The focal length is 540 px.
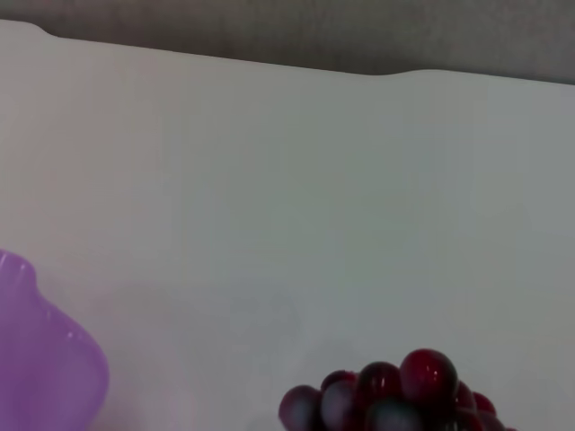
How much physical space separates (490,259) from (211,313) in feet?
0.526

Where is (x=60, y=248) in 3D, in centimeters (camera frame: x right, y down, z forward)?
(-13.6, 1.8, 32.1)

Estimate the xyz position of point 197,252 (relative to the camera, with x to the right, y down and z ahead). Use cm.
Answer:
(-5.6, 2.1, 31.9)

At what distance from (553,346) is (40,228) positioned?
29.4 cm

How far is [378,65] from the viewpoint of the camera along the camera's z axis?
0.502 m

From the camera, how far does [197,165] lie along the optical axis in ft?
1.267

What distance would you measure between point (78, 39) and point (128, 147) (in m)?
0.257

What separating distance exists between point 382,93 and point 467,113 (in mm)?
72

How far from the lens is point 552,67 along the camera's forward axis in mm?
456

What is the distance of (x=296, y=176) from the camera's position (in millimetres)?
376

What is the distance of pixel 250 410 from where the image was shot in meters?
0.241

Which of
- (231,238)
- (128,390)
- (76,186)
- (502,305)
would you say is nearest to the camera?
(128,390)

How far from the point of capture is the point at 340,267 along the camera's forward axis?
0.309 m

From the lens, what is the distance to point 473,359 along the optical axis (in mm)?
262

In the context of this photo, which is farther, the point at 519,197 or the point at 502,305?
the point at 519,197

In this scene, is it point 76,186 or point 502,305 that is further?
point 76,186

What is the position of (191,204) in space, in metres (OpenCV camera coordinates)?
(-0.066, -0.008, 0.353)

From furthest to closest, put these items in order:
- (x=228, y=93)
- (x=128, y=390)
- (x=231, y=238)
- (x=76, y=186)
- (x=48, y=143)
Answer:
(x=228, y=93) → (x=48, y=143) → (x=76, y=186) → (x=231, y=238) → (x=128, y=390)

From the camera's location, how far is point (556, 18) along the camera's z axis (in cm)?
42.7

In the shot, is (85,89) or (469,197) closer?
(469,197)

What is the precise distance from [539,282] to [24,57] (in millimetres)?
483

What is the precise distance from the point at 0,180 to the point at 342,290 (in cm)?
24.6

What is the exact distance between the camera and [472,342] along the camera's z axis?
0.269 m
